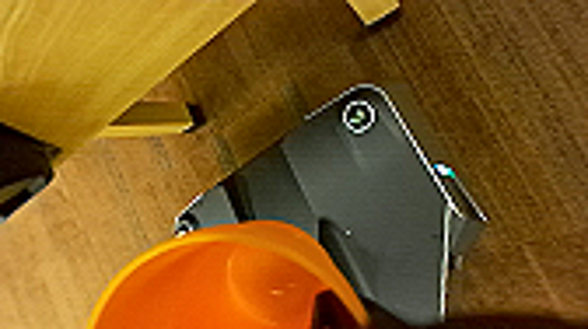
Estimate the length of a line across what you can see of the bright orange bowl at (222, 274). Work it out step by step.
True size ≈ 8.4 cm
Opposite edges: (120, 274), (341, 274)
Size in pixels = 341 − 120 = 221 px
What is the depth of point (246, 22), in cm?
94.9
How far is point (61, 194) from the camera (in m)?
1.658
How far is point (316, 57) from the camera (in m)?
0.858
